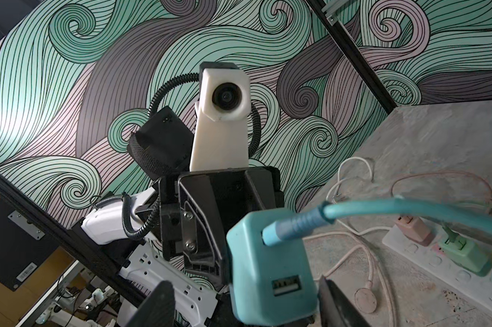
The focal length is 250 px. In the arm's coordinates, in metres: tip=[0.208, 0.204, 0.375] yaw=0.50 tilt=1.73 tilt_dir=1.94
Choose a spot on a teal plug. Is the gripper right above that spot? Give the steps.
Teal plug: at (274, 291)
Spot straight below the gripper: (250, 303)
Error right in the picture ≈ 0.010 m
Error up in the picture ≈ 0.001 m
Picture right, in the arm's axes = (cos(yaw), sin(yaw)) = (cos(0.50), sin(0.50)) = (0.878, 0.479)
Picture up, in the arm's axes = (-sin(yaw), cos(yaw)) = (-0.479, 0.878)
Move = error right * picture right + error up * picture up = 0.010 * (0.878, 0.479) + 0.001 * (-0.479, 0.878) = (0.008, 0.006) m
Goal = tip + move = (0.208, 0.204) + (0.008, 0.006) = (0.216, 0.210) m
Length of the move = sqrt(0.008^2 + 0.006^2) = 0.010 m
Lined up (within 0.02 m)? 0.010 < 0.02, so yes
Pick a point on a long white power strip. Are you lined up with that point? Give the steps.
Long white power strip: at (489, 291)
Spot straight below the gripper: (250, 303)
Error right in the picture ≈ 0.132 m
Error up in the picture ≈ 0.185 m
Picture right, in the arm's axes = (cos(yaw), sin(yaw)) = (cos(0.50), sin(0.50)) = (0.878, 0.479)
Picture up, in the arm's axes = (-sin(yaw), cos(yaw)) = (-0.479, 0.878)
Move = error right * picture right + error up * picture up = 0.132 * (0.878, 0.479) + 0.185 * (-0.479, 0.878) = (0.027, 0.226) m
Goal = tip + move = (0.208, 0.204) + (0.027, 0.226) = (0.235, 0.430) m
Length of the move = sqrt(0.027^2 + 0.226^2) = 0.228 m
Lined up (within 0.02 m)? 0.228 >= 0.02, so no
